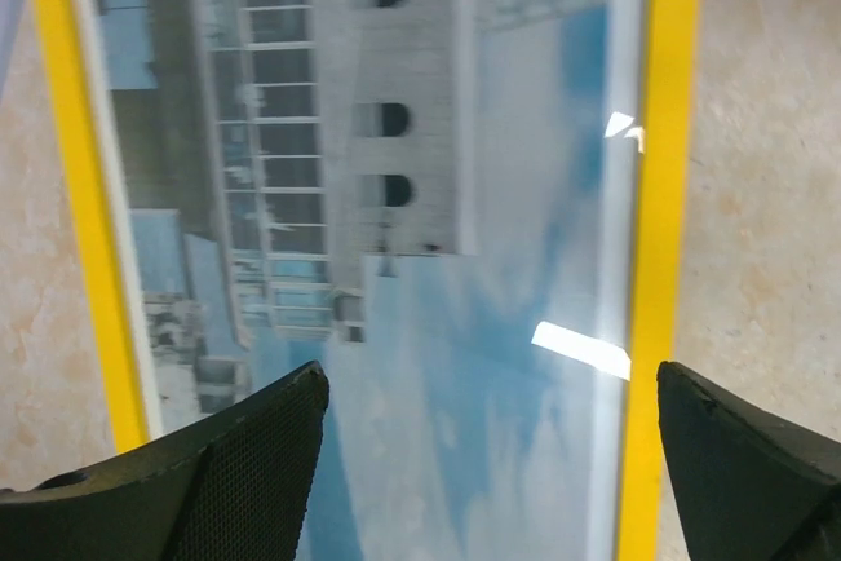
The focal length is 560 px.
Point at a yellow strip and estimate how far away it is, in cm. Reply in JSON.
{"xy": [671, 27], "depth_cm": 30.1}
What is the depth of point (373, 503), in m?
0.360
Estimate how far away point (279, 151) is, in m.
0.351
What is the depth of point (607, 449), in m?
0.324
